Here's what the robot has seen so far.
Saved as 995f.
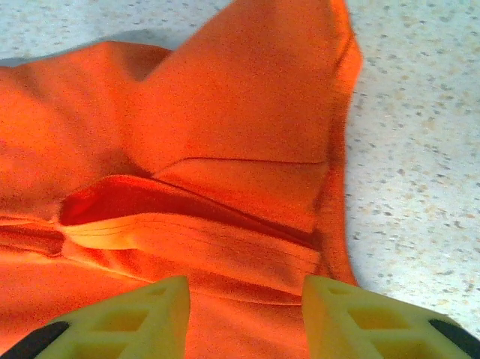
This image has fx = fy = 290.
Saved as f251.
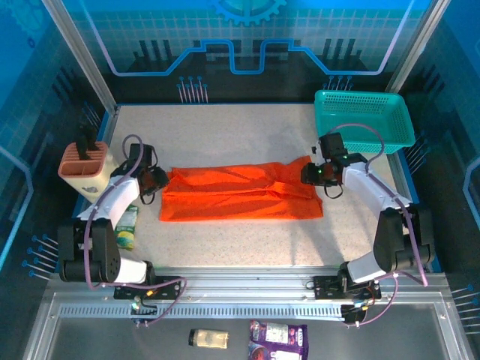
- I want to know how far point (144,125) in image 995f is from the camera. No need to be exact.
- 7 in, roughly.
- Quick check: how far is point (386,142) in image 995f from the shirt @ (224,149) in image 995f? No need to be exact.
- About 4 in, straight-line.
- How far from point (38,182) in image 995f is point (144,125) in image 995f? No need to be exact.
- Approximately 4 in.
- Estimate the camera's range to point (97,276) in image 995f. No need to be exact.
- I'd say 8 in.
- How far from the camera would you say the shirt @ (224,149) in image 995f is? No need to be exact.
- The shirt @ (224,149) in image 995f sits about 6 in away.
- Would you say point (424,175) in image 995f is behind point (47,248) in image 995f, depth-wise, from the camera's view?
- No.
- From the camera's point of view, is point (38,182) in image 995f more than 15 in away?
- No.
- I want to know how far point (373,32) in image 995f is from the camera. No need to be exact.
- Roughly 6 in.
